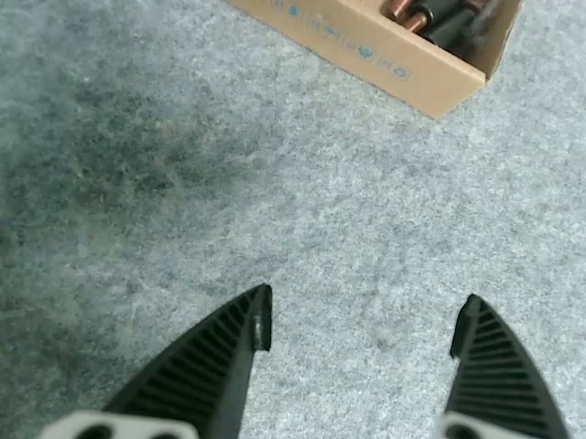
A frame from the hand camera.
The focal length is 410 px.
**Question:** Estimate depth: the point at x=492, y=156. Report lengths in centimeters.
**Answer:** 25.9 centimeters

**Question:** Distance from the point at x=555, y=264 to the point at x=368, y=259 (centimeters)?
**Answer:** 12.0 centimeters

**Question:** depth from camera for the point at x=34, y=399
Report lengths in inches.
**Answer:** 7.7 inches

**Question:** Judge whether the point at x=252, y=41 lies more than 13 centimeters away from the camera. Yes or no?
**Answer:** yes

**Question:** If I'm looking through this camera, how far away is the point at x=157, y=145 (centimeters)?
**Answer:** 22.3 centimeters

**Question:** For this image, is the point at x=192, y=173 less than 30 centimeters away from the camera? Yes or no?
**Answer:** yes

